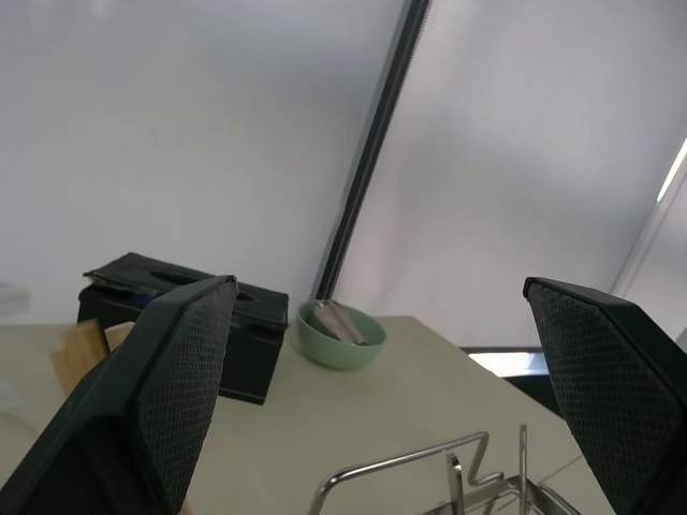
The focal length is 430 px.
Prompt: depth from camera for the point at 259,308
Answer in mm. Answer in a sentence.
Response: The camera is separated from the point at 259,308 by 467 mm.

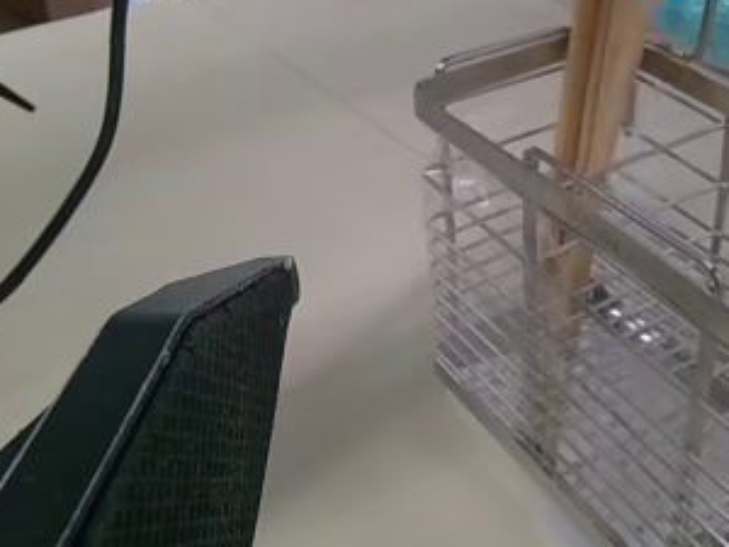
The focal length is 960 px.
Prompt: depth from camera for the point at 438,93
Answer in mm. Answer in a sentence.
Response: The camera is separated from the point at 438,93 by 302 mm.

